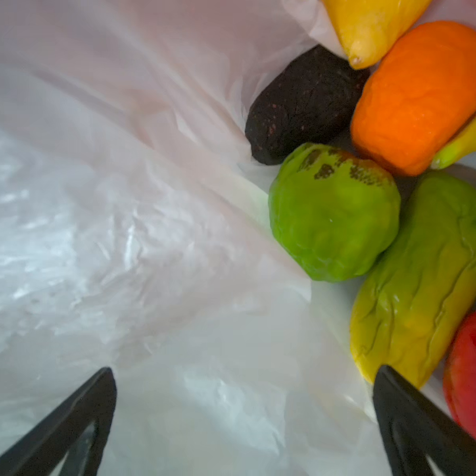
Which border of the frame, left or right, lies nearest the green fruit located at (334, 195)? right
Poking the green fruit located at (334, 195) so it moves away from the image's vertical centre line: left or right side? left
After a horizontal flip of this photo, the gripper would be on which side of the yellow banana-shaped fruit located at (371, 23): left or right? right
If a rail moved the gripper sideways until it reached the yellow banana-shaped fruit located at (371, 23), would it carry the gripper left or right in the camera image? right
